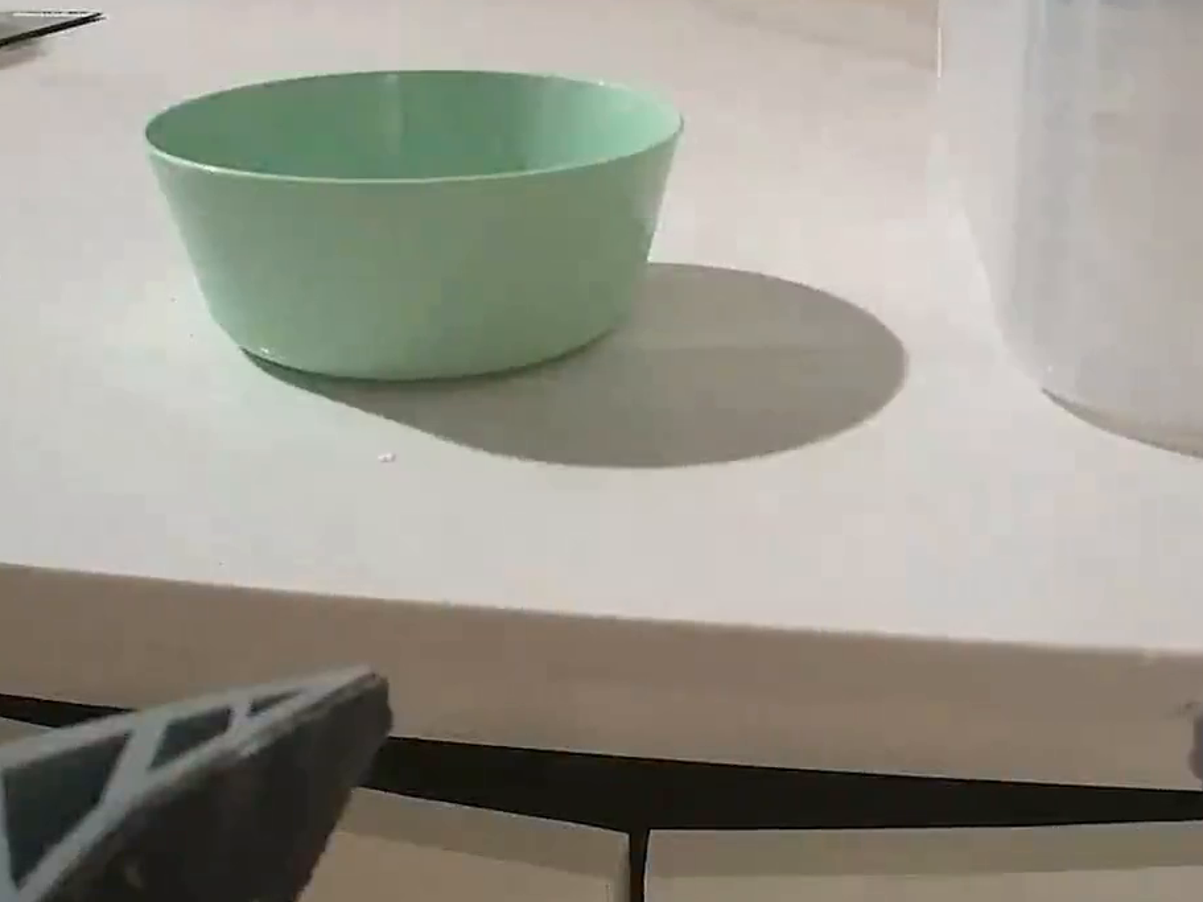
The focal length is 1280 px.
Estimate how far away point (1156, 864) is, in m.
0.187
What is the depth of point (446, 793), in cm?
19.6
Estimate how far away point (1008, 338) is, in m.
0.288
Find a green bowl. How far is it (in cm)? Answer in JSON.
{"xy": [371, 222], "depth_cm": 23.7}
